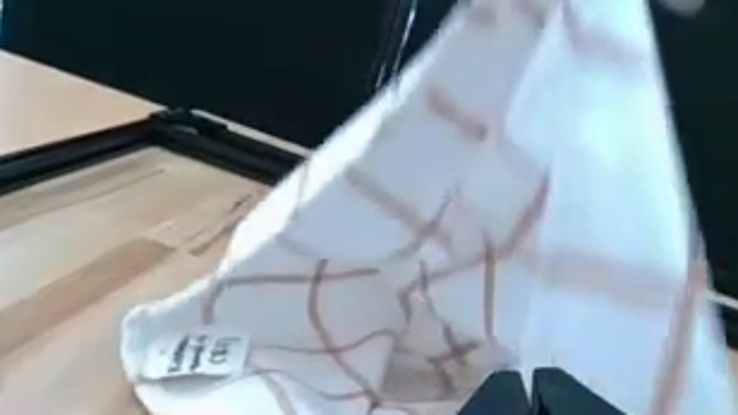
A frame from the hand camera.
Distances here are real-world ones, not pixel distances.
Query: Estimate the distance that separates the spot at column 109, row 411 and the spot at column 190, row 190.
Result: Around 361 millimeters, point to point.
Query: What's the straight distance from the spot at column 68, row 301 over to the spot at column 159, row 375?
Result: Around 117 millimeters.
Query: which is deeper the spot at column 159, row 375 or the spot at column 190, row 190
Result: The spot at column 190, row 190 is further away.
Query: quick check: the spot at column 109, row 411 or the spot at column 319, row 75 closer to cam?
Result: The spot at column 109, row 411 is in front.
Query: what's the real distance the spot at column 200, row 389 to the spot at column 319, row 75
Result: I'd say 1236 millimeters.
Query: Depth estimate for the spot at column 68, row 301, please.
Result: The camera is 481 millimeters from the spot at column 68, row 301.
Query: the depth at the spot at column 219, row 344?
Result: The spot at column 219, row 344 sits about 381 millimeters away.
